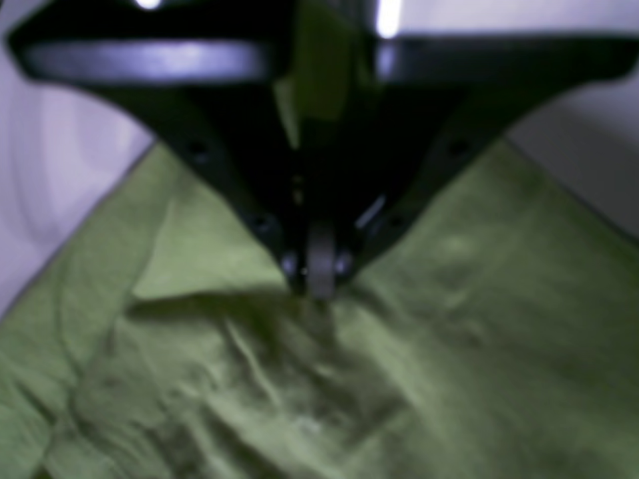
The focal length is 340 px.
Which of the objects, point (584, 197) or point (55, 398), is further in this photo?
point (55, 398)

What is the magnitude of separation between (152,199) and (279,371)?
0.073 m

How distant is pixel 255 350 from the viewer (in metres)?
0.113

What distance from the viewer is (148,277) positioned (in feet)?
0.406

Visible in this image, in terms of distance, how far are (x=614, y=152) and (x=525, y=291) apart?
0.137ft

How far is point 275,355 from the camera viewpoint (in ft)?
0.368

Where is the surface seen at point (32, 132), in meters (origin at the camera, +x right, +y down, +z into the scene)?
(-0.104, -0.039, 0.132)

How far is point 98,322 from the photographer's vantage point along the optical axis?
13.0 cm

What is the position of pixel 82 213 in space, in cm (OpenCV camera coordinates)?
(-8.5, -0.9, 12.8)

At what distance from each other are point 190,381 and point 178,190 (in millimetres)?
65

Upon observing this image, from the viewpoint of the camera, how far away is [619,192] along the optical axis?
0.091 m

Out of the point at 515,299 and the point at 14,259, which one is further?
the point at 14,259

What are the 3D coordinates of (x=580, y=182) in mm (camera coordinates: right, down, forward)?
(69, -15, 92)

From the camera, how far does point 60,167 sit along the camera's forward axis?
13.0 centimetres

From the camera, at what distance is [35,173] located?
0.133 meters

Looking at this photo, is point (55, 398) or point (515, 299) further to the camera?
point (55, 398)

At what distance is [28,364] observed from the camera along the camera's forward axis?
138mm

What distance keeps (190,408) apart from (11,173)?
0.110 meters

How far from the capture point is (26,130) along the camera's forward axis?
13.3cm

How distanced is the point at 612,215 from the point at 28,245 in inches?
7.44
